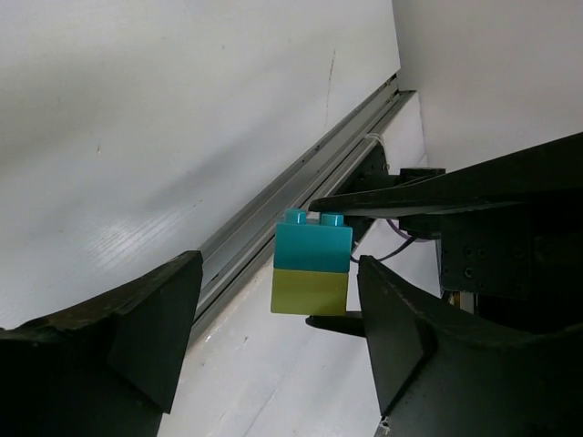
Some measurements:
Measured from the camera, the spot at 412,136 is 68.3 centimeters away.
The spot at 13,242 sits 20.5 centimeters from the camera.
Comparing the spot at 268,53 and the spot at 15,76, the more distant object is the spot at 268,53.
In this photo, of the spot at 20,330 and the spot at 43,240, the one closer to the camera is the spot at 20,330.
